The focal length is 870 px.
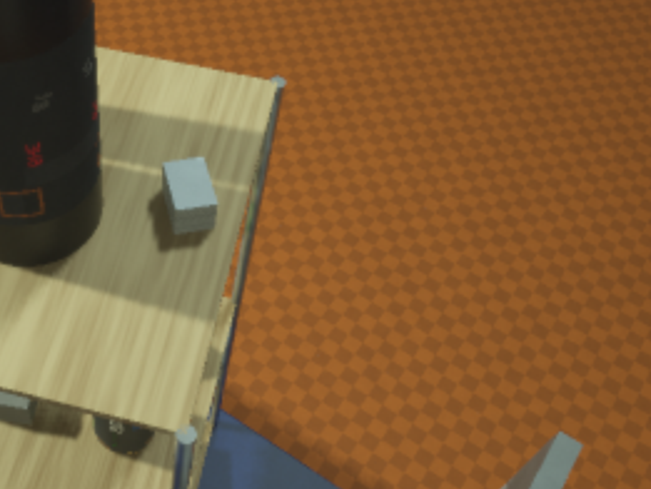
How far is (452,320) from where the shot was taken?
7.571 ft

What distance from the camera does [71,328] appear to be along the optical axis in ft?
1.51

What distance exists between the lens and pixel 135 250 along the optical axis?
496mm

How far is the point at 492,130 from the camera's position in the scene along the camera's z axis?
272.2cm

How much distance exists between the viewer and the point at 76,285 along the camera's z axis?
0.47 metres

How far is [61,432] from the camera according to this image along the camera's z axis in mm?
706

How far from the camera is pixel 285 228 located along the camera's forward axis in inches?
93.87

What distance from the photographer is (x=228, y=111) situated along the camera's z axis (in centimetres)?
57.1

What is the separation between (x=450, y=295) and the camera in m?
2.35
